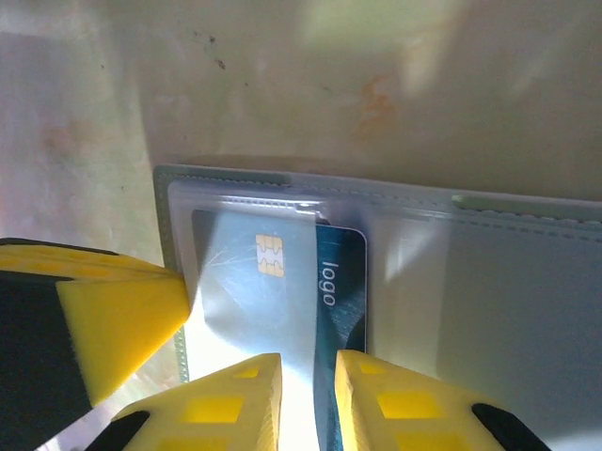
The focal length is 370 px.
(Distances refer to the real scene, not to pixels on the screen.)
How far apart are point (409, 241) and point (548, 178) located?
0.03 m

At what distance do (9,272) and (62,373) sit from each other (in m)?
0.03

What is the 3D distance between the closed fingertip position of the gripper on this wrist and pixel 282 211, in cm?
4.1

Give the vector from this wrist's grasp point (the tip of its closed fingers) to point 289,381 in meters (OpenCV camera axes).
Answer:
(-0.006, 0.011, 0.018)

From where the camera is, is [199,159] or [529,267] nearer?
[529,267]

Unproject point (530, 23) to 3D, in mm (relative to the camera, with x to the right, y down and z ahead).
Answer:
(39, -35, 62)

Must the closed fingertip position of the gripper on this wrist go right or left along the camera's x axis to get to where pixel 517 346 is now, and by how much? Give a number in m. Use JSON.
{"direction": "right", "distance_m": 0.042}

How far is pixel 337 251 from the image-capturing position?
0.293 ft

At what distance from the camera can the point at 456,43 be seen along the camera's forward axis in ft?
0.23

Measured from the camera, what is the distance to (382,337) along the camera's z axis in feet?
0.30

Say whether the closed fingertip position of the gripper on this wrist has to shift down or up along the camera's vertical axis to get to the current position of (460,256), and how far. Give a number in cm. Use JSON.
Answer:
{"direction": "up", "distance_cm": 3.0}

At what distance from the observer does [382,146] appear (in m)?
0.08

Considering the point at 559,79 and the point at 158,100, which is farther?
the point at 158,100

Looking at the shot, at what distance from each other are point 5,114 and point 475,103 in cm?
25.3

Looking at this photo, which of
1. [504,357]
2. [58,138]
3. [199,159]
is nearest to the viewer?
[504,357]

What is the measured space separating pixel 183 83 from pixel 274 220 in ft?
0.19

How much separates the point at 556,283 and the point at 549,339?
1.2 centimetres

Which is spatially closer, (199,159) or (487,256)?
(487,256)

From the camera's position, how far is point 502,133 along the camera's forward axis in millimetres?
69

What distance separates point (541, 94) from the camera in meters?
0.06

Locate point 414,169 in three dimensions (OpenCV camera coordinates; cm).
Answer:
(2.4, -1.2, 8.0)

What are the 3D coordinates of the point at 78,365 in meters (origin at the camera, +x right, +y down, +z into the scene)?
(-0.059, 0.037, 0.096)

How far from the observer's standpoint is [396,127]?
0.08 meters

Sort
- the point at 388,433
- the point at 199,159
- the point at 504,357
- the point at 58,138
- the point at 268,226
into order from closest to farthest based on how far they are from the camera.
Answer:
the point at 388,433, the point at 504,357, the point at 268,226, the point at 199,159, the point at 58,138

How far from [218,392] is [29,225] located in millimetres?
232

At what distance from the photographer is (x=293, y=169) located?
99mm

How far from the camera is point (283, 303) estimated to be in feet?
0.33
